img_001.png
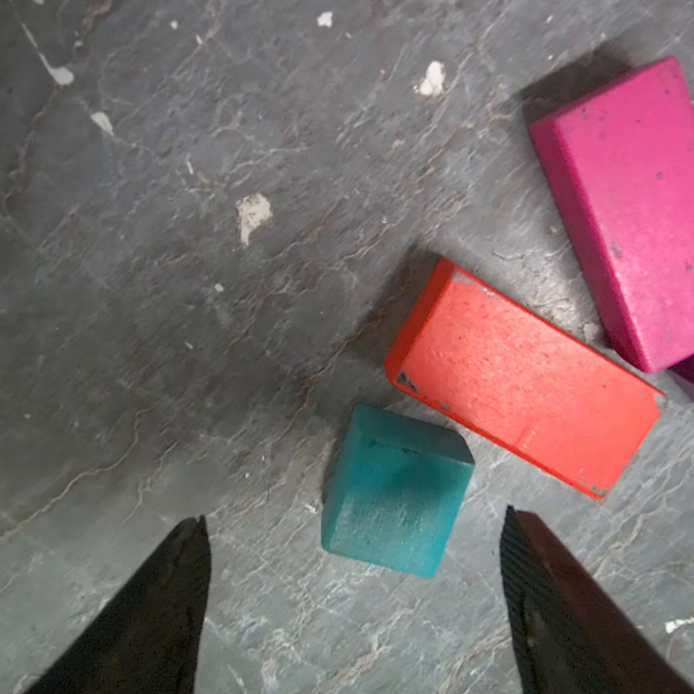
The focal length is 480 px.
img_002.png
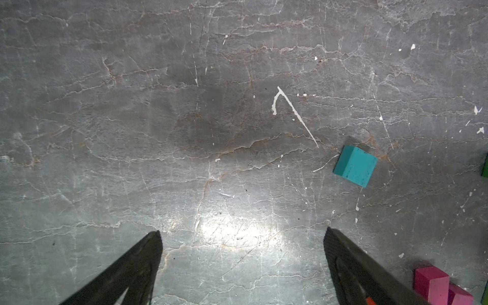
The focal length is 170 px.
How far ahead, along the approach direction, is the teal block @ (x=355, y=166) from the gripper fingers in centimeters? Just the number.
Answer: 7.6
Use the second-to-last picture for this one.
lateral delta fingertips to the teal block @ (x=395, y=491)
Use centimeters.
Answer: right by 0.9
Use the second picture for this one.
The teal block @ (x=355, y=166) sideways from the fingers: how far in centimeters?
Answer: right by 10.8
